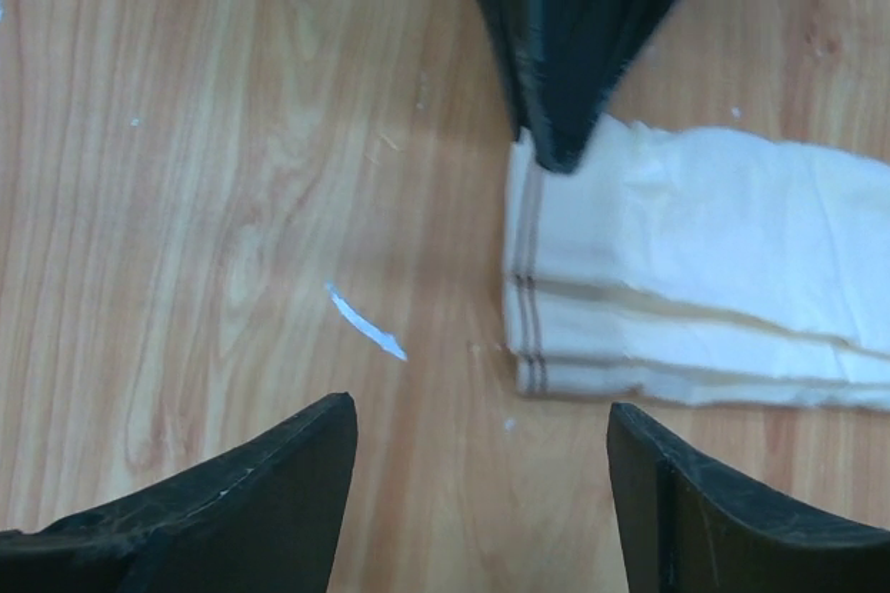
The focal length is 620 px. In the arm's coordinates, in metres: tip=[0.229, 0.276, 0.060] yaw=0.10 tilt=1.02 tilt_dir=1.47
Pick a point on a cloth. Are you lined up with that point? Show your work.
Cloth: at (739, 267)
Spot straight below the gripper: (440, 412)
Offset right in the image ≈ 0.096 m
Offset up in the image ≈ 0.048 m
Image right, in the arm's axes = (cos(yaw), sin(yaw)) = (cos(0.10), sin(0.10)) = (0.995, 0.100)
Image up, in the arm's axes = (-sin(yaw), cos(yaw)) = (-0.100, 0.995)
Move = offset right · image right + offset up · image up = 0.096 · (0.995, 0.100) + 0.048 · (-0.100, 0.995) = (0.091, 0.057) m
Target = tip + move = (0.229, 0.276) + (0.091, 0.057) = (0.320, 0.333) m
Distance to move = √(0.091² + 0.057²) = 0.107 m
Lined up (within 0.02 m)? 0.107 ≥ 0.02, so no
